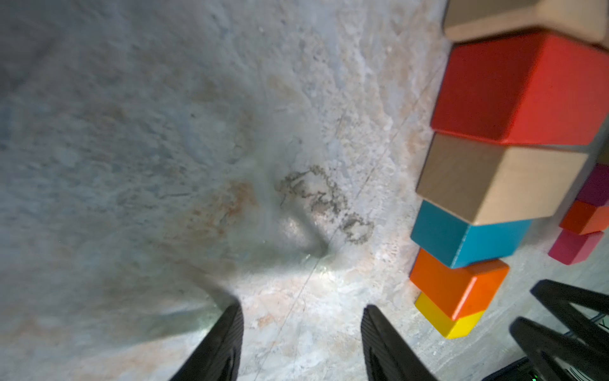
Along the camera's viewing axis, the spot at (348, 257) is 0.107 m out.
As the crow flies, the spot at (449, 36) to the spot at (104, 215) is 0.129 m.
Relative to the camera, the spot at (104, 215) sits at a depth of 0.064 m.
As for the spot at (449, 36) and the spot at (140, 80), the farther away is the spot at (449, 36).
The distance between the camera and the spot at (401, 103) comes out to 0.084 m.
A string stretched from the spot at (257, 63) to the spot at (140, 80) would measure 0.031 m.
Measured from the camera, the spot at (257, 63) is 0.062 m away.
